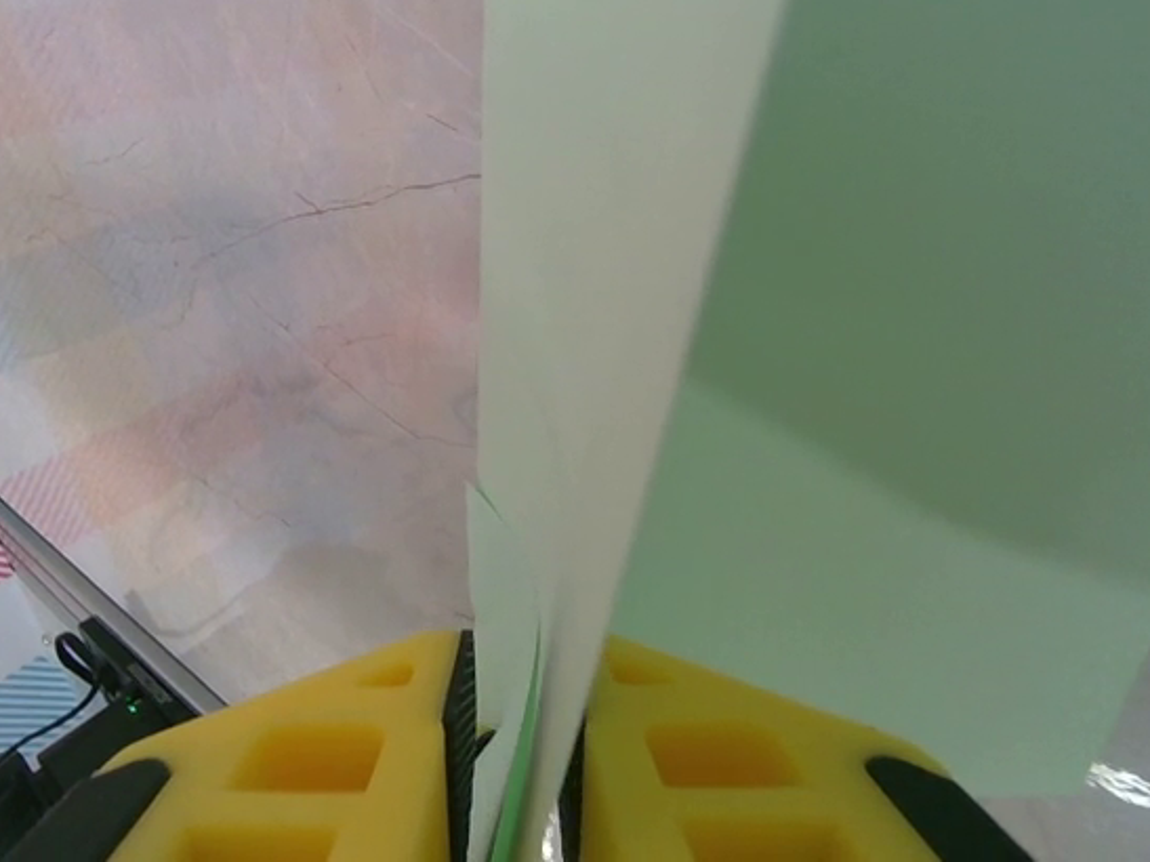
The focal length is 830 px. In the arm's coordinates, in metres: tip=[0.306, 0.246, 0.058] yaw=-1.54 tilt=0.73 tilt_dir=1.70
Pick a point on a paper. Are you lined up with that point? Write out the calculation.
Paper: at (678, 169)
Where the gripper would land if it went straight down: (708, 487)
Offset right in the picture ≈ -0.012 m
Offset up in the picture ≈ 0.044 m
Picture right, in the arm's axes = (cos(yaw), sin(yaw)) = (cos(-1.54), sin(-1.54)) = (0.031, -1.000)
Picture up, in the arm's axes = (-sin(yaw), cos(yaw)) = (1.000, 0.031)
Move = offset right * picture right + offset up * picture up = -0.012 * (0.031, -1.000) + 0.044 * (1.000, 0.031) = (0.044, 0.013) m
Target = tip + move = (0.306, 0.246) + (0.044, 0.013) = (0.350, 0.259) m
Length of the move = sqrt(0.044^2 + 0.013^2) = 0.046 m
Lined up (within 0.02 m)? 0.046 >= 0.02, so no
